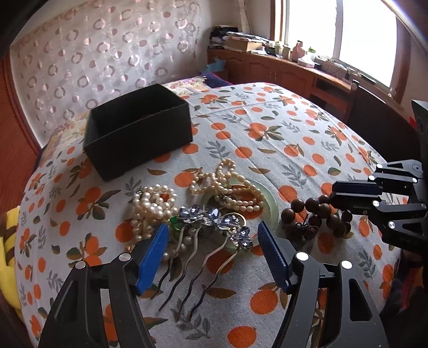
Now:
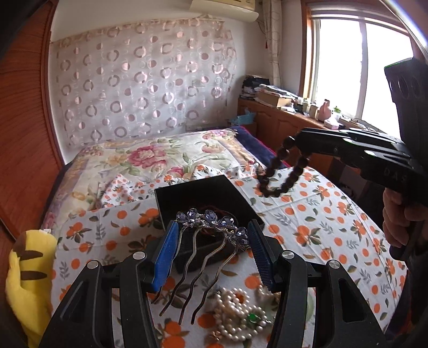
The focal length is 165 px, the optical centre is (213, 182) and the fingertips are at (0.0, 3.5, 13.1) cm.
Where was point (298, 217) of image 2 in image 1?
[252, 115]
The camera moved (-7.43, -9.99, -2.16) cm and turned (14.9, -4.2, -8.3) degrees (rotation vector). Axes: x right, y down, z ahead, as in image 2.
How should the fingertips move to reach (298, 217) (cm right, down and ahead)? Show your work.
Match in image 1: (252, 115)
Lens distortion: too large to triangulate
Estimated depth: about 29.1 cm
Right of the camera: about 16.9 cm
Down from the camera: about 6.9 cm
Offset = (right, down, depth) - fingertips = (16.9, 6.9, 29.1) - (0.0, 3.5, 13.1) = (16.9, 3.4, 16.0) cm
Between the fingers? no
